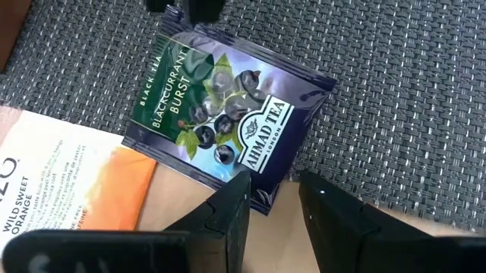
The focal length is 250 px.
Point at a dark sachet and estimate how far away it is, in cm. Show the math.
Location: (230, 101)
Endpoints: (147, 72), (298, 146)
Size in pixels = sqrt((298 - 147)^2 + (146 - 72)^2) = 168 px
True size: about 8.3 cm
Depth = focal length * true size / size in pixels = 250 * 8.3 / 168 = 12.4 cm
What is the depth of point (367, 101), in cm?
11.4
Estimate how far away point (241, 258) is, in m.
0.099
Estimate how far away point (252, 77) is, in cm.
11.2
